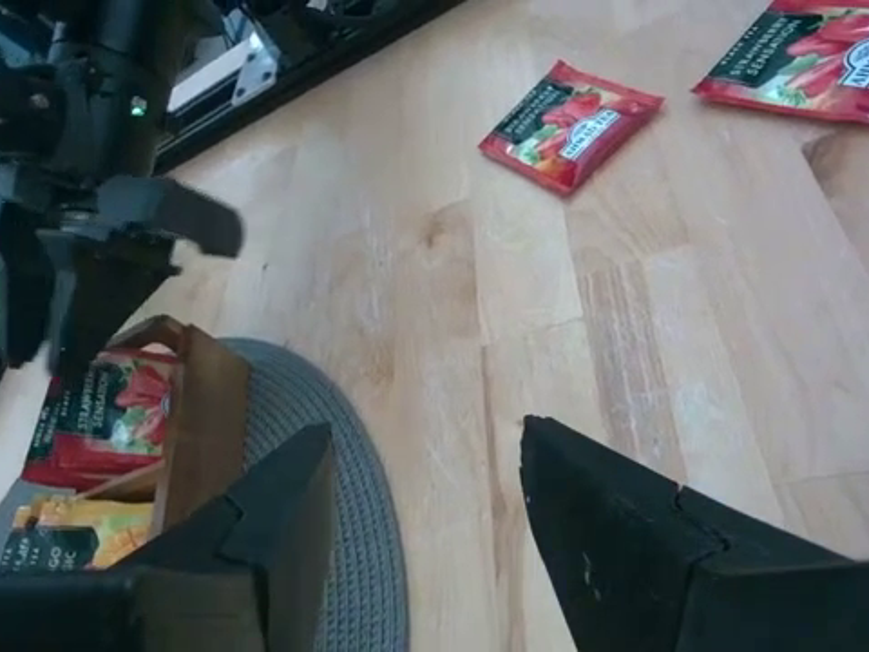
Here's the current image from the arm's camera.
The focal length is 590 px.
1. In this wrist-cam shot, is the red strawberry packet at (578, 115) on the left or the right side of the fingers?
right
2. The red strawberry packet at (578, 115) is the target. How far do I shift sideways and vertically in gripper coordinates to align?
right: 9.7 centimetres, up: 5.8 centimetres
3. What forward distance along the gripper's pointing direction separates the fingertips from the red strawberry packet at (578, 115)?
22.4 centimetres
